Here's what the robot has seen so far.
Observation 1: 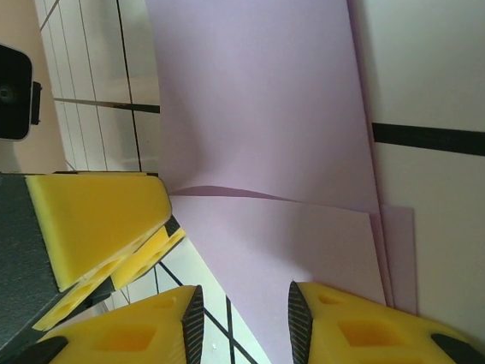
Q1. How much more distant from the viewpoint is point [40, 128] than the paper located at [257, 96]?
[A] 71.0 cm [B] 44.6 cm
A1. [B] 44.6 cm

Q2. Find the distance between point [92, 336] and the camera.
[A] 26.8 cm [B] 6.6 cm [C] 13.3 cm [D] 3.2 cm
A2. [B] 6.6 cm

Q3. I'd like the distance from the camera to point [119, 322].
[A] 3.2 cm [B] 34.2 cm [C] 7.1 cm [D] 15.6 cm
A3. [C] 7.1 cm

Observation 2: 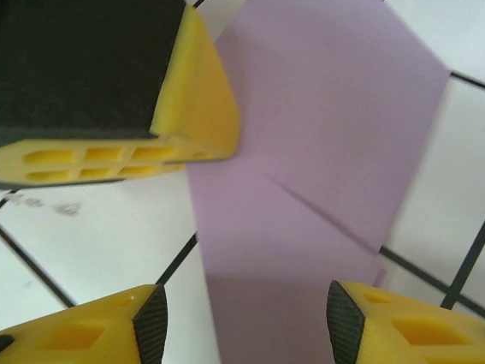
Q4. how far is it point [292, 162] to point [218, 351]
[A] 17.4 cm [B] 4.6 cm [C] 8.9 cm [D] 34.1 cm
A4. [C] 8.9 cm

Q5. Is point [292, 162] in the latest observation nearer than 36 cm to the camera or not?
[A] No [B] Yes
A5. [B] Yes

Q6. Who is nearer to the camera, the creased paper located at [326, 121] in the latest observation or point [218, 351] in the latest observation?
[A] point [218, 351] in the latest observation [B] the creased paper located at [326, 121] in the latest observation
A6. [A] point [218, 351] in the latest observation

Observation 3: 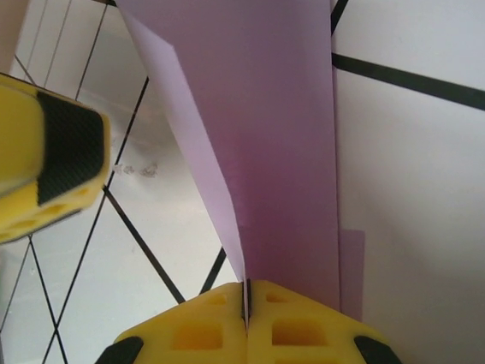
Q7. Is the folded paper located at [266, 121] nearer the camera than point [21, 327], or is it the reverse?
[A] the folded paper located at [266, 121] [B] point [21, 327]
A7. [A] the folded paper located at [266, 121]

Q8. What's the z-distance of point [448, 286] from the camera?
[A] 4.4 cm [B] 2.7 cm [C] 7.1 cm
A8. [C] 7.1 cm

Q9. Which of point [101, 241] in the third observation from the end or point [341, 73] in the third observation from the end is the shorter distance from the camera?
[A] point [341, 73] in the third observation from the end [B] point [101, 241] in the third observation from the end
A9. [A] point [341, 73] in the third observation from the end

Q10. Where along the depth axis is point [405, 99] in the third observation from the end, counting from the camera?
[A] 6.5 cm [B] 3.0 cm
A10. [A] 6.5 cm

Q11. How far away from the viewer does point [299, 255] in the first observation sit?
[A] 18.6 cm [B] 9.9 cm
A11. [B] 9.9 cm

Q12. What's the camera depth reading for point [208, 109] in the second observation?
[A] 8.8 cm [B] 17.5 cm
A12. [A] 8.8 cm

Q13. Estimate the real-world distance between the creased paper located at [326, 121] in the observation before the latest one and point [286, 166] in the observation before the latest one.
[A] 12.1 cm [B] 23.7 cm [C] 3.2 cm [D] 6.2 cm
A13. [C] 3.2 cm

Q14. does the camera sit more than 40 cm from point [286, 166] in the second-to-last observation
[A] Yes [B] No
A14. [B] No

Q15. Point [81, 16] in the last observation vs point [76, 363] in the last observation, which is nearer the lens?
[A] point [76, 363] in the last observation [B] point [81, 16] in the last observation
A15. [A] point [76, 363] in the last observation

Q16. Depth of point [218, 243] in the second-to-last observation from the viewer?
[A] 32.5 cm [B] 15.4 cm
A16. [B] 15.4 cm

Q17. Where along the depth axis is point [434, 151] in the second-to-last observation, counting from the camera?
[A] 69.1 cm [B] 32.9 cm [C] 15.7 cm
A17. [C] 15.7 cm

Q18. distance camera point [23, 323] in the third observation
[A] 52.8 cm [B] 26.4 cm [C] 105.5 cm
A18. [B] 26.4 cm

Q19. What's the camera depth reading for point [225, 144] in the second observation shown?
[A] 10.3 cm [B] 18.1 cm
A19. [A] 10.3 cm

